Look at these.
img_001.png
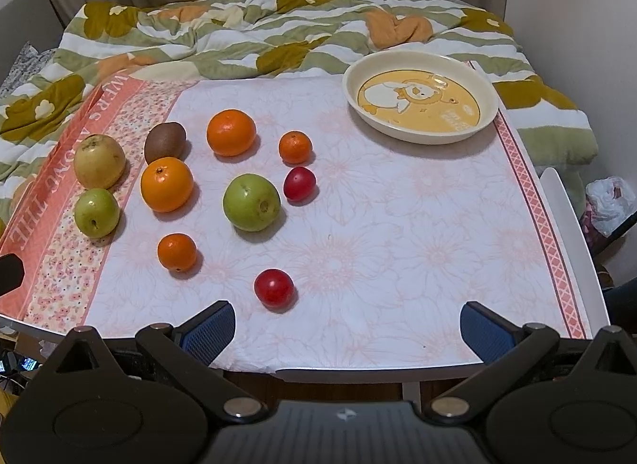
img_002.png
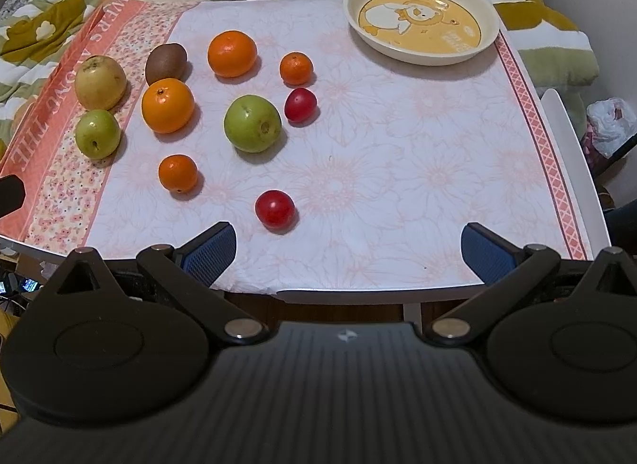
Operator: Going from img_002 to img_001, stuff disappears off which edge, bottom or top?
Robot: bottom
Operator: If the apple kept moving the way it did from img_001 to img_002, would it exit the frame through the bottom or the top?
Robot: the top
